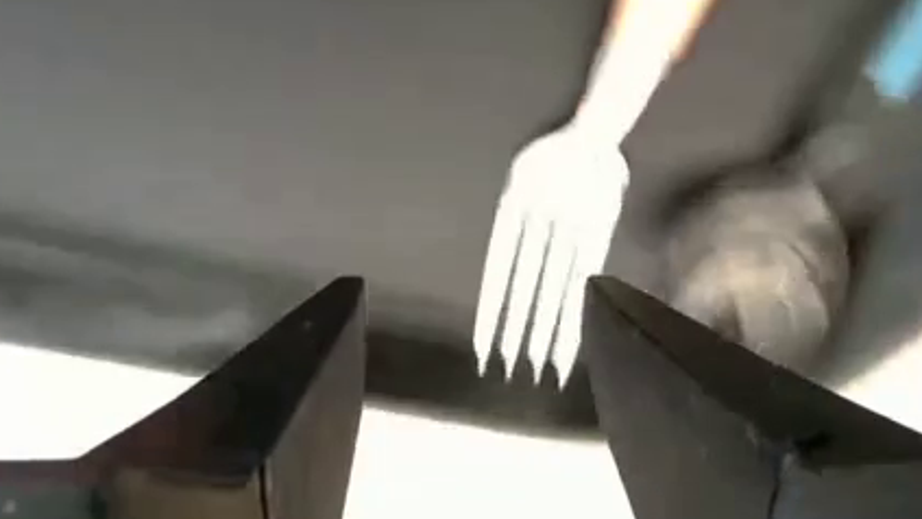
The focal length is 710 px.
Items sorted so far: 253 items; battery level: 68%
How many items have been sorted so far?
253 items

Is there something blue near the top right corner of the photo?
Yes, there is.

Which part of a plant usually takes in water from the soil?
The roots

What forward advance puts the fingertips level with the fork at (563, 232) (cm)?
5.3

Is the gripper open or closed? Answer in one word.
Open

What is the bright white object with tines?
A fork

